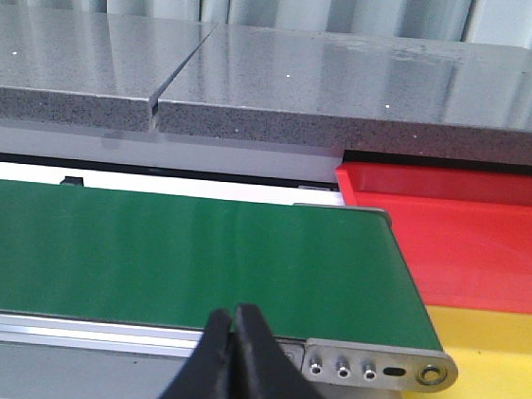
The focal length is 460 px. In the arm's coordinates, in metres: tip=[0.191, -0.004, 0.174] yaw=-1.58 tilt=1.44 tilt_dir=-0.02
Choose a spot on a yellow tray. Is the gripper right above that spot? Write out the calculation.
Yellow tray: pixel (487, 378)
Spot straight below the gripper: below the image
Offset right in the image ~ 0.179 m
Offset up in the image ~ 0.145 m
Image right, in the arm's axes = (cos(yaw), sin(yaw)) = (cos(-1.58), sin(-1.58)) = (-0.009, -1.000)
Image up, in the arm's axes = (-sin(yaw), cos(yaw)) = (1.000, -0.009)
Move = offset right * image right + offset up * image up = 0.179 * (-0.009, -1.000) + 0.145 * (1.000, -0.009) = (0.143, -0.180) m
Target = tip + move = (0.191, -0.004) + (0.143, -0.180) = (0.334, -0.184) m
Distance to move = sqrt(0.143**2 + (-0.180)**2) = 0.230 m
Lined up (within 0.02 m)? 0.230 >= 0.02, so no
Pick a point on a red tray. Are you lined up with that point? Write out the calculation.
Red tray: pixel (459, 232)
Spot straight below the gripper: below the image
Offset right in the image ~ 0.241 m
Offset up in the image ~ 0.339 m
Image right, in the arm's axes = (cos(yaw), sin(yaw)) = (cos(-1.58), sin(-1.58)) = (-0.009, -1.000)
Image up, in the arm's axes = (-sin(yaw), cos(yaw)) = (1.000, -0.009)
Move = offset right * image right + offset up * image up = 0.241 * (-0.009, -1.000) + 0.339 * (1.000, -0.009) = (0.337, -0.244) m
Target = tip + move = (0.191, -0.004) + (0.337, -0.244) = (0.528, -0.248) m
Distance to move = sqrt(0.337**2 + (-0.244)**2) = 0.416 m
Lined up (within 0.02 m)? 0.416 >= 0.02, so no
